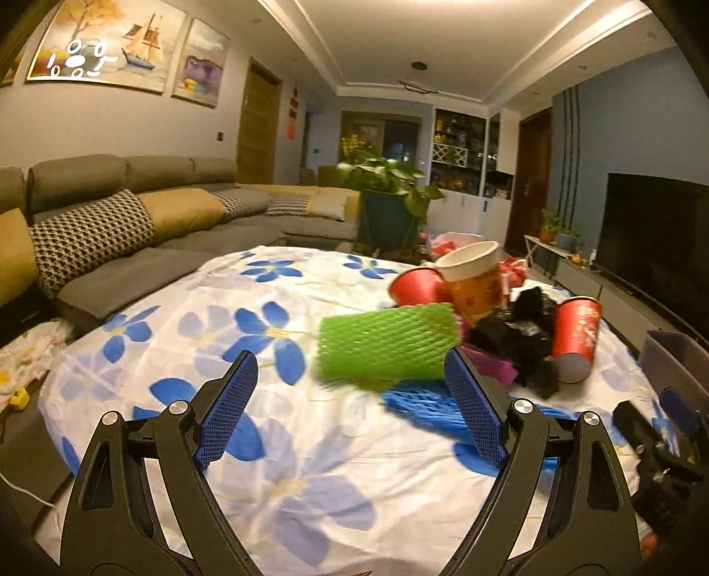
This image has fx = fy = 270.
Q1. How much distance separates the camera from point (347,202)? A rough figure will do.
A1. about 2.2 meters

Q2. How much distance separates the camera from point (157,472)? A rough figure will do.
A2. about 0.1 meters

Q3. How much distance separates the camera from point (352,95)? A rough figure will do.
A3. about 4.2 meters

